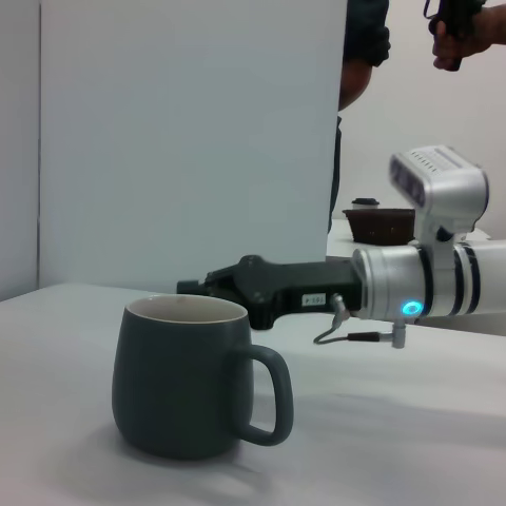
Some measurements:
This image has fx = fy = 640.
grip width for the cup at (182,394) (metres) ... 0.12
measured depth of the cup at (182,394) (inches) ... 15
